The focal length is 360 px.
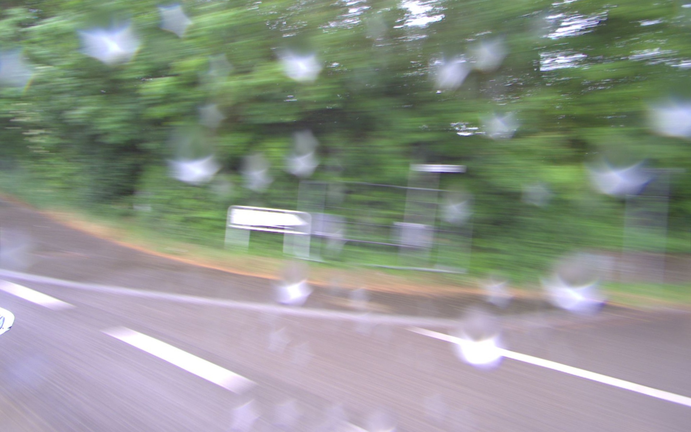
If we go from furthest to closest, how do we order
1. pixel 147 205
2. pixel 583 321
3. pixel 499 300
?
pixel 147 205
pixel 499 300
pixel 583 321

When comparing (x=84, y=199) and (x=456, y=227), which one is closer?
(x=456, y=227)

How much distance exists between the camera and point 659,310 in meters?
7.71

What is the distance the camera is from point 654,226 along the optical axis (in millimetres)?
11994

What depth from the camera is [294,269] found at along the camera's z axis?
7.65 meters

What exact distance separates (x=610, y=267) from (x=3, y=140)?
2248cm

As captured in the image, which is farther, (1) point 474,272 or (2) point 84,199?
(2) point 84,199

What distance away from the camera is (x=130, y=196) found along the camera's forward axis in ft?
37.9

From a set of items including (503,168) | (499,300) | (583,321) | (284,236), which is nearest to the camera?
(583,321)

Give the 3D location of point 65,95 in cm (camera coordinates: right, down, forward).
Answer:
(-792, -352, 999)

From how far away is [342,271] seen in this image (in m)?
7.81

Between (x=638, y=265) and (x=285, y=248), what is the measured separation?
9.95 m

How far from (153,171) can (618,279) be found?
13.0m

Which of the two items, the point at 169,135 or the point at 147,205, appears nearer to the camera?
the point at 169,135

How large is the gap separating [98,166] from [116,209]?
1524 millimetres

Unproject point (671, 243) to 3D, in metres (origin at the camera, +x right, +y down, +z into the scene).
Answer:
(9.51, 0.51, 10.40)

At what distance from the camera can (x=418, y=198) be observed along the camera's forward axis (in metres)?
8.39

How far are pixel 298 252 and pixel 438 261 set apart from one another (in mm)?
3289

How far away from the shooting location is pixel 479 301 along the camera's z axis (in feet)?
22.7

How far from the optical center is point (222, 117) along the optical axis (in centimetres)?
876

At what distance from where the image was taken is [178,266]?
7.14 meters

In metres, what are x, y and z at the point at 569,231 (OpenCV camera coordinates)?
(5.67, 0.14, 9.03)

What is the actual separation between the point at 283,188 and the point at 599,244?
8408 millimetres
